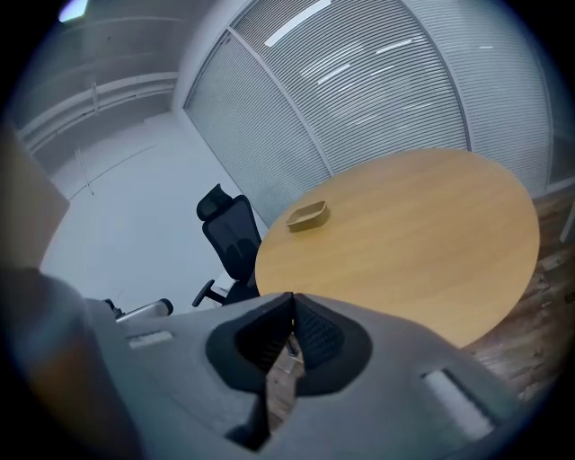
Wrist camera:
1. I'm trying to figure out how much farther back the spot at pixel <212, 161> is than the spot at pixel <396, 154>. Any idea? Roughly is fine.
0.9 m
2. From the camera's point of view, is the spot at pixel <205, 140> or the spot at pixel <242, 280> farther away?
the spot at pixel <205, 140>
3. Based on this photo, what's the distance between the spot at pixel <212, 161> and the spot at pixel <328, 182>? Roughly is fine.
1.6 m
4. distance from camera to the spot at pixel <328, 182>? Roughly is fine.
1.0 m
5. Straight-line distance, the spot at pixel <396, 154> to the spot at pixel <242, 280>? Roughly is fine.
1.6 m
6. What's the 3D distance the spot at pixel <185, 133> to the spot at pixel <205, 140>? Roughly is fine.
0.3 m
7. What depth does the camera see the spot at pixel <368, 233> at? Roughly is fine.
0.4 m
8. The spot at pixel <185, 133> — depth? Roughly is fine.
1.4 m
